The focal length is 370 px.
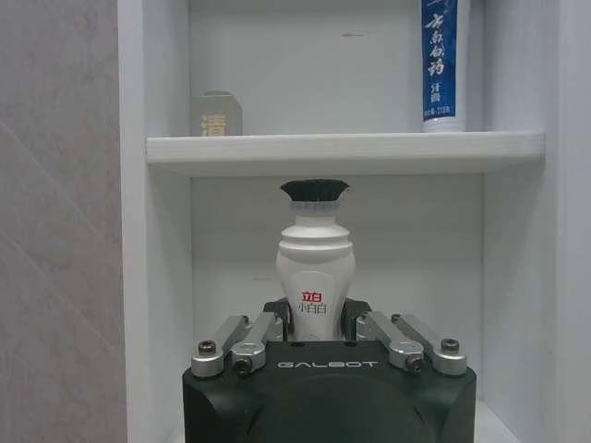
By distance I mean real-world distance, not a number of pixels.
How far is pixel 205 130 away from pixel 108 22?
0.529 ft

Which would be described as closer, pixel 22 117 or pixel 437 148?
pixel 437 148

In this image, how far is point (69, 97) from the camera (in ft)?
1.088

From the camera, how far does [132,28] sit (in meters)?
0.235

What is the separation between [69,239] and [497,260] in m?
0.384

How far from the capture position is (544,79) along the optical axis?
22.6cm

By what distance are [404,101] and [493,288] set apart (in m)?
0.175

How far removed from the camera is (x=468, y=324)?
1.060ft

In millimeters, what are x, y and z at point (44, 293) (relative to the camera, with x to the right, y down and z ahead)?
(-247, 62, 346)

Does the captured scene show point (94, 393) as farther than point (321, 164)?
Yes

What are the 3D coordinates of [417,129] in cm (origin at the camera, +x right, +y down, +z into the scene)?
(10.2, -8.5, 31.0)

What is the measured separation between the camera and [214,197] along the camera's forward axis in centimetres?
32.8

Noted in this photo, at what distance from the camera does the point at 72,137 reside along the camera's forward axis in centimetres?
33.5

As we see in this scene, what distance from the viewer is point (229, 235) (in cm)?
33.1

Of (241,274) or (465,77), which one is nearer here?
(465,77)

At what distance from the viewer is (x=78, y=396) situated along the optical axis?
34.8 cm

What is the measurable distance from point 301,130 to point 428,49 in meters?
0.122

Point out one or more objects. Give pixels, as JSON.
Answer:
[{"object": "bottle", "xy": [314, 268]}]
